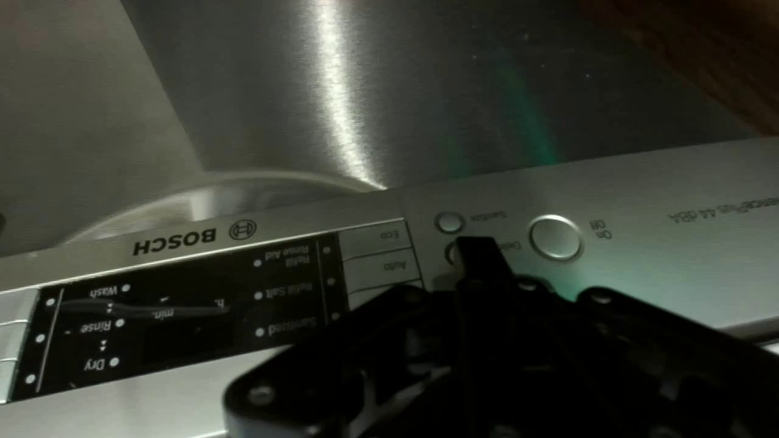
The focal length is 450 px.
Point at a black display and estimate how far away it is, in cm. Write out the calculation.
Location: (144, 321)
Opposite edges: (24, 345), (343, 279)
Size in the image = sqrt((343 - 24)**2 + (345 - 279)**2) = 326 px
Actual size ~ 11.9 cm
Depth = focal length * actual size / size in the image = 450 * 11.9 / 326 = 16.4 cm
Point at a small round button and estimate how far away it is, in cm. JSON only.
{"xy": [450, 222], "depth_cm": 19.2}
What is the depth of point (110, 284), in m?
0.179
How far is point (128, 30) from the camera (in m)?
0.395
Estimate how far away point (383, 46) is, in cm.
34.3
